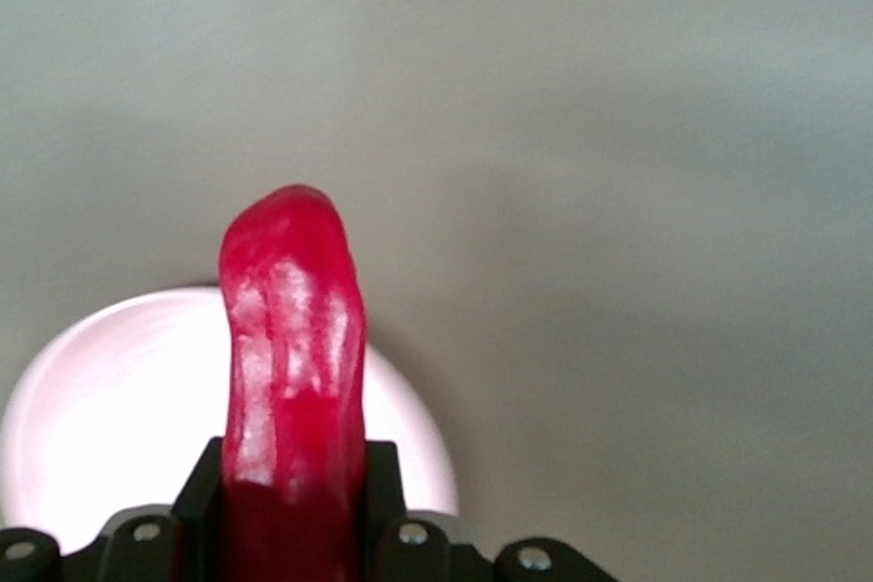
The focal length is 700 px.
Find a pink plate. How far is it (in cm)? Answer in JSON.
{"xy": [103, 405], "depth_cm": 31.7}
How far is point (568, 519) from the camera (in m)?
0.314
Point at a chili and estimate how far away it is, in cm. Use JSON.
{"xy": [288, 396], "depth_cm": 12.6}
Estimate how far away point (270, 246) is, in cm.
12.9
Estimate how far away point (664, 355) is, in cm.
29.1
